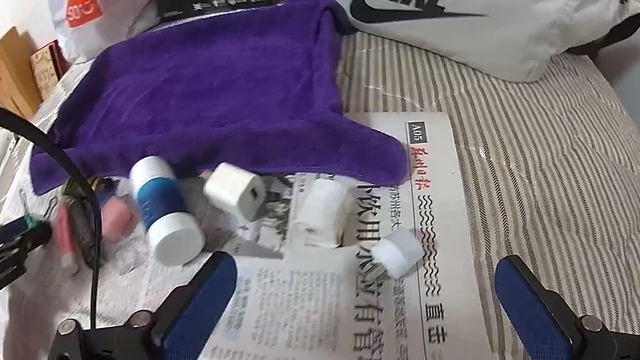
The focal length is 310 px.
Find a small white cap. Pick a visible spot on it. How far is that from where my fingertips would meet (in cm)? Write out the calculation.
Where the fingertips would meet: at (369, 251), depth ≈ 12.9 cm
Small white cap: at (399, 252), depth ≈ 16.6 cm
Forward = object depth - fingertip depth = 16.6 - 12.9 = 3.7 cm
Right of the fingertips ≈ 1.7 cm
Down from the fingertips ≈ 1.1 cm
Distance = √(forward² + right² + down²) = √(3.7² + 1.7² + 1.1²) = 4.2 cm
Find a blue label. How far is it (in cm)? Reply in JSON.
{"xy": [161, 207], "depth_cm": 15.6}
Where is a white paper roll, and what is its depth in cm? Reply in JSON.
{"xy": [320, 210], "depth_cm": 16.9}
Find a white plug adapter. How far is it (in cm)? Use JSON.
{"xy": [235, 189], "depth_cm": 17.4}
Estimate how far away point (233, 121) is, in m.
0.238
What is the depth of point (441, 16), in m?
0.262
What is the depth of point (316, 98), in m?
0.209
